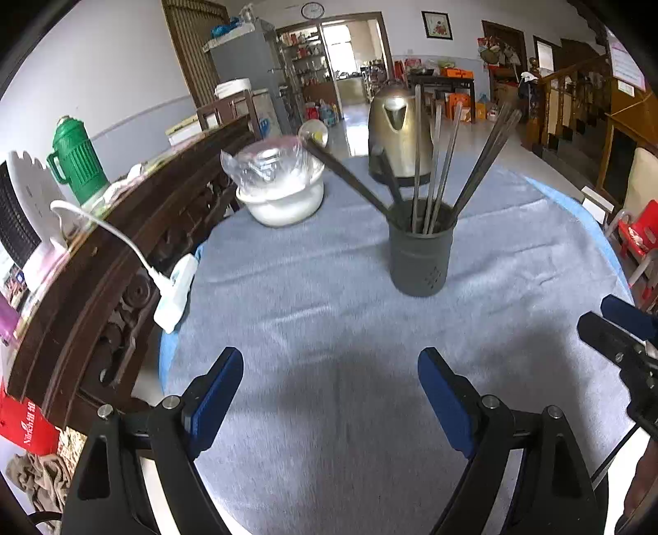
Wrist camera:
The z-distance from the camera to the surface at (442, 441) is 18.2 cm.
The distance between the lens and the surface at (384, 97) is 38.7 cm.
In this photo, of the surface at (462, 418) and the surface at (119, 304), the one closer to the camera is the surface at (462, 418).
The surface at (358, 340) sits 27.9 cm from the camera.
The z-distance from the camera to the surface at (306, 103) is 332.8 cm.
